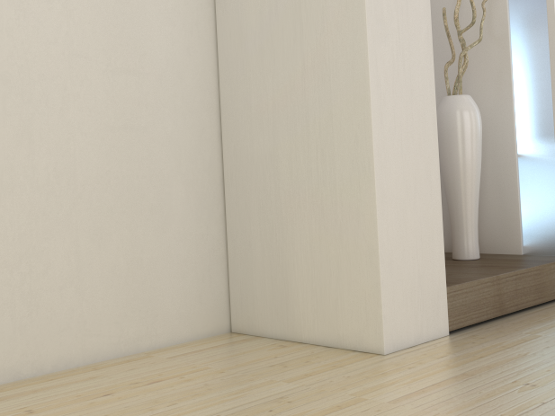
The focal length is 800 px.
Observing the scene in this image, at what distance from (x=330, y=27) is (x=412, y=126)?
419 millimetres

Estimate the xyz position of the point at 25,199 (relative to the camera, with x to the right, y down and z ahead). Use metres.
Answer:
(-0.76, -0.03, 2.43)

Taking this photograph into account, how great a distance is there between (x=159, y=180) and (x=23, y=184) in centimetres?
50

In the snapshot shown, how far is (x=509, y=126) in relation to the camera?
3565mm

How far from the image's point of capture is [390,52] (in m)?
2.52

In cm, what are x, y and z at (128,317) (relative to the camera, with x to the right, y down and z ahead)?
(-49, 36, 268)

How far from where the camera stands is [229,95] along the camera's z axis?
2915 mm

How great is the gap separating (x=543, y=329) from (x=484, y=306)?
0.23m

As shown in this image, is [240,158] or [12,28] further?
[240,158]

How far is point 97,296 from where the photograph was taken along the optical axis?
2603 mm

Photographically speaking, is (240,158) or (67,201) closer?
(67,201)

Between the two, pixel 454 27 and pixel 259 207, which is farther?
pixel 454 27

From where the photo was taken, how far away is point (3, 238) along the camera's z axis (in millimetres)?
2383

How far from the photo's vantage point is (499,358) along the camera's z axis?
2.34 m

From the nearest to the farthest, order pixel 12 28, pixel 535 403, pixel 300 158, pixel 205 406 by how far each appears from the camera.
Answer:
pixel 535 403
pixel 205 406
pixel 12 28
pixel 300 158

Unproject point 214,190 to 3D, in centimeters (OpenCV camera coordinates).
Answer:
(-23, -6, 295)

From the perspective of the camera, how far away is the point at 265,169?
280cm

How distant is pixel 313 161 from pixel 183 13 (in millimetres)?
748

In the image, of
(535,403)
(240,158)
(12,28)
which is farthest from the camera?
(240,158)

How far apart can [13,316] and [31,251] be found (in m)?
0.20

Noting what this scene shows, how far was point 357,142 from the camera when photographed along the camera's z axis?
8.19ft

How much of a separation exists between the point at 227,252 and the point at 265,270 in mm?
218

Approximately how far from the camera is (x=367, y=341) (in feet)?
8.26
